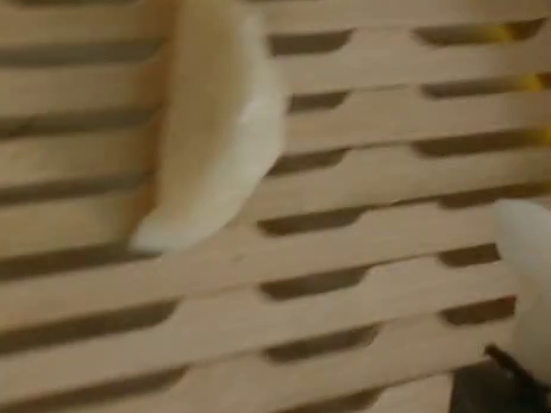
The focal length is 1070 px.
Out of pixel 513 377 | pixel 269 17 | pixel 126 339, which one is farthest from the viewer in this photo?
pixel 269 17

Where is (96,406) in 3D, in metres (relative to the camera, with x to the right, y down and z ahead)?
(-0.036, 0.040, 0.216)

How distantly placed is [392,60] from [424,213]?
37 millimetres

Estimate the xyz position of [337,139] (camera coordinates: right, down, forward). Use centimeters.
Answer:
(1.4, -1.5, 24.5)

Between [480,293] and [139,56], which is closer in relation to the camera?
[139,56]

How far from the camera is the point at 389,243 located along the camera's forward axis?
0.827 ft

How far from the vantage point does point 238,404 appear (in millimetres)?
232

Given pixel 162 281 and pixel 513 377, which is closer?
pixel 513 377

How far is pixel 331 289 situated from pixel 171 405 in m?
0.047

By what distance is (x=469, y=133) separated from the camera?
0.268m

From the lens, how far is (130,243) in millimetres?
223

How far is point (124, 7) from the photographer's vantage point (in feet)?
0.738

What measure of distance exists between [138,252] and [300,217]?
0.132 ft

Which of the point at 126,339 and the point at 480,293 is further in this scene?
the point at 480,293

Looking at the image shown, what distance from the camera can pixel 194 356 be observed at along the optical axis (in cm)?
22.4

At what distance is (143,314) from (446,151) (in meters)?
0.090

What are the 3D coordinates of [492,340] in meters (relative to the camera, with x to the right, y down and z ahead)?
(0.053, 0.033, 0.267)

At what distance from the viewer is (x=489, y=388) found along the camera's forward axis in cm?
10.9

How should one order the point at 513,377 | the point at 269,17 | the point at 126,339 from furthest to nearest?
the point at 269,17, the point at 126,339, the point at 513,377

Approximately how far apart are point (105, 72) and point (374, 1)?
0.234 feet

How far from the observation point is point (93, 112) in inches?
8.75

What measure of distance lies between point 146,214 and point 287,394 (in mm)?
51

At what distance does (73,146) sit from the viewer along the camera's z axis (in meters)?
0.218
